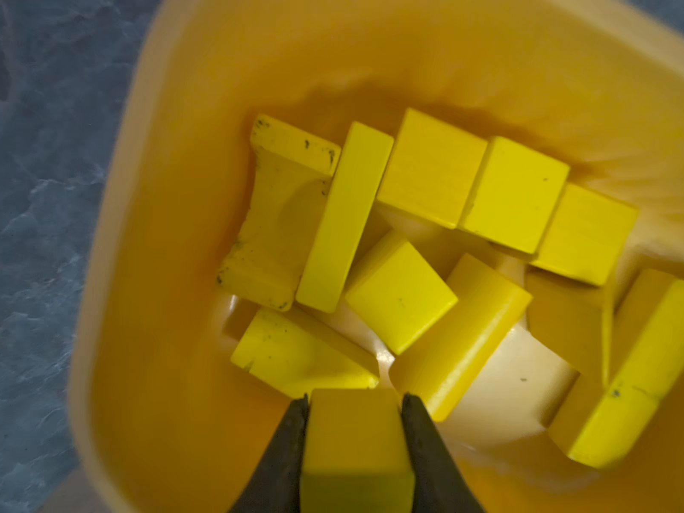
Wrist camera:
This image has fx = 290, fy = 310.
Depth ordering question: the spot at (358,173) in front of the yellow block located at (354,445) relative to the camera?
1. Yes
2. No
2.
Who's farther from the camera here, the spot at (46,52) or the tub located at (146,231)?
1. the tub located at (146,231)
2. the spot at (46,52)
2.
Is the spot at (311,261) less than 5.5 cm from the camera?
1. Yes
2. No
2.
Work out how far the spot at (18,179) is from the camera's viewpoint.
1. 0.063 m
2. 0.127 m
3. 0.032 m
2.
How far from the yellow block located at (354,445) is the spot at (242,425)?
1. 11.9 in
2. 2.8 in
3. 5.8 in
2.
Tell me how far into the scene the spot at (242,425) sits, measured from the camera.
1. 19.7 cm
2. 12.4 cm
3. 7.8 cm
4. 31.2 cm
2.
